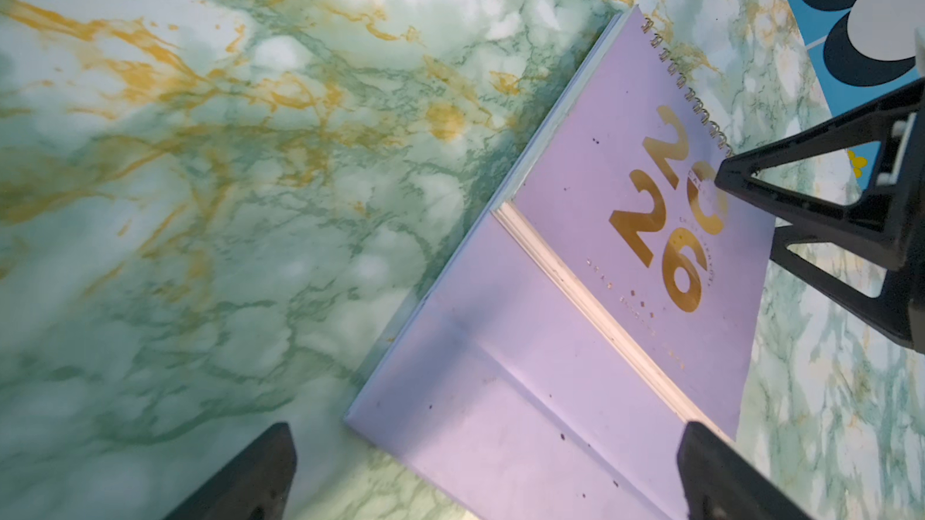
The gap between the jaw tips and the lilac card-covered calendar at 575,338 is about 0.07 meters.
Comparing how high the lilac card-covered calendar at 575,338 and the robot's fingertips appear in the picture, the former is higher.
